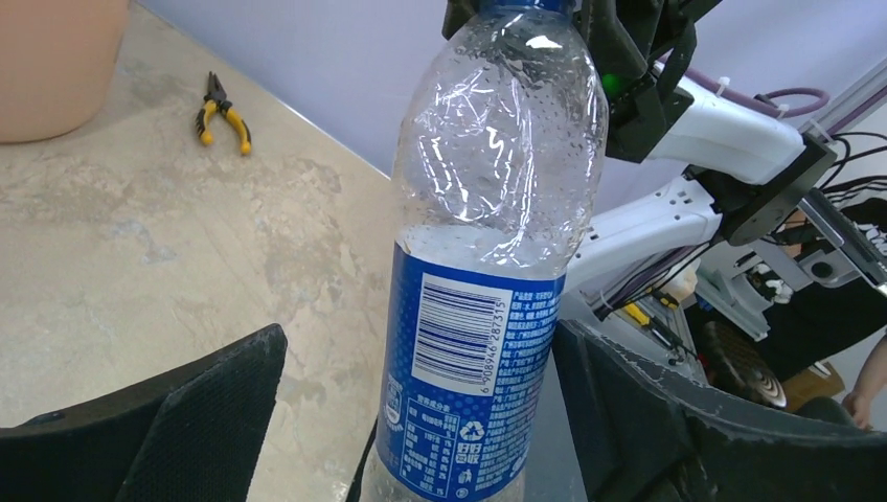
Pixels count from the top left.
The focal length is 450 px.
axial distance tip to the bottle located at (503, 128) (cm)	2.1
sideways offset of the bottle located at (503, 128) from fingertips (cm)	right by 2.1
